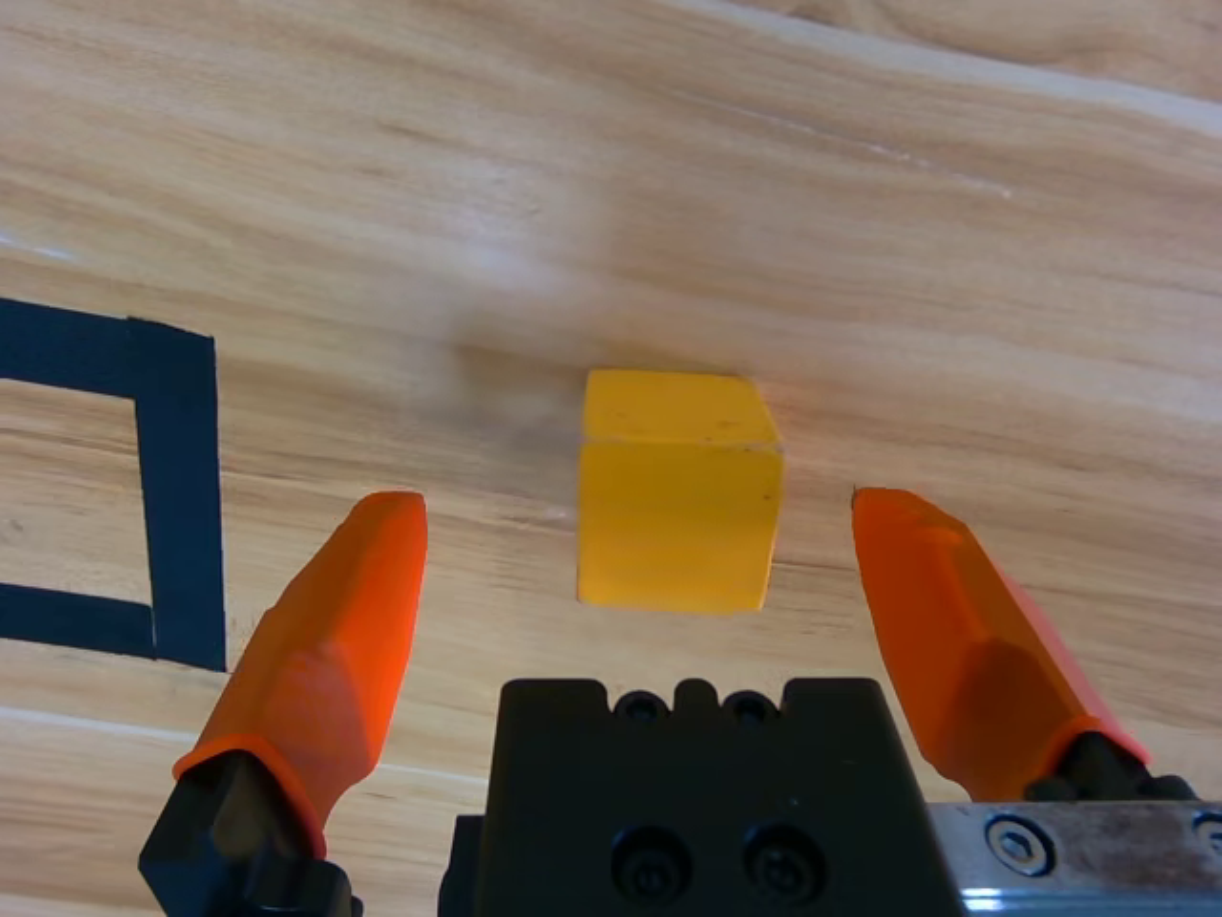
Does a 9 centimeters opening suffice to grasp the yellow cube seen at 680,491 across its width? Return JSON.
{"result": true}

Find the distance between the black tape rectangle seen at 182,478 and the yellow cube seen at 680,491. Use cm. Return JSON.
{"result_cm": 13}

